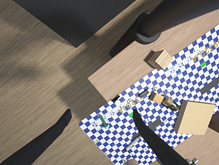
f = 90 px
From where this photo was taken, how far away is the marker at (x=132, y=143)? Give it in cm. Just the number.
36.2

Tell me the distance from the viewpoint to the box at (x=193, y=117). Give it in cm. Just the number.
36.0

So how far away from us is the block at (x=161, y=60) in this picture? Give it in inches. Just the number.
10.8

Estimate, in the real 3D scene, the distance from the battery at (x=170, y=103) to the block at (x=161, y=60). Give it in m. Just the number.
0.161

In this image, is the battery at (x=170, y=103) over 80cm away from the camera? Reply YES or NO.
NO.

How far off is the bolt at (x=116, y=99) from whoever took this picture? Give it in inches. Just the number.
12.6

